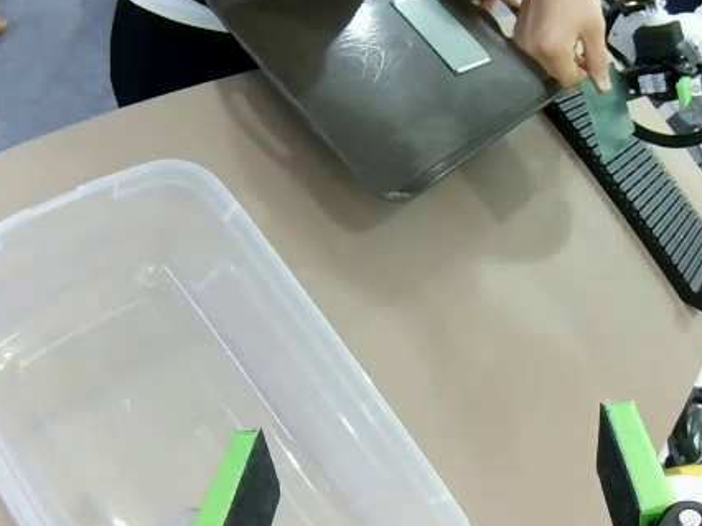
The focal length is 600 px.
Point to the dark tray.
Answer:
[345, 75]

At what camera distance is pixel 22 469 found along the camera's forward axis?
0.34m

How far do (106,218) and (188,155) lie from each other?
19.7cm

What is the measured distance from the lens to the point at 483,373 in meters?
0.68

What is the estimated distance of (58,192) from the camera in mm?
463

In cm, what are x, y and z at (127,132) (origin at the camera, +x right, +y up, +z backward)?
(-21.5, 12.5, -53.9)

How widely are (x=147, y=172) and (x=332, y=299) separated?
0.26m

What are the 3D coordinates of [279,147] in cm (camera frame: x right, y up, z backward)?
(-8.0, 12.8, -65.2)

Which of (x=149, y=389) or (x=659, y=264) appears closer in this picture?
(x=149, y=389)

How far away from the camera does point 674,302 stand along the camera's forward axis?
1.01 metres

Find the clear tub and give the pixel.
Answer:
(65, 337)

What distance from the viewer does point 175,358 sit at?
45.7 centimetres

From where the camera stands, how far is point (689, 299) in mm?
951

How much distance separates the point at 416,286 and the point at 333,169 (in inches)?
6.54

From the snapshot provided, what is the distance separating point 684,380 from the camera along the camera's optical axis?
923mm

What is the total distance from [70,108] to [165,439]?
1187 mm

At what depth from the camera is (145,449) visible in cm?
40.3

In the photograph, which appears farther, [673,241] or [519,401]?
[673,241]
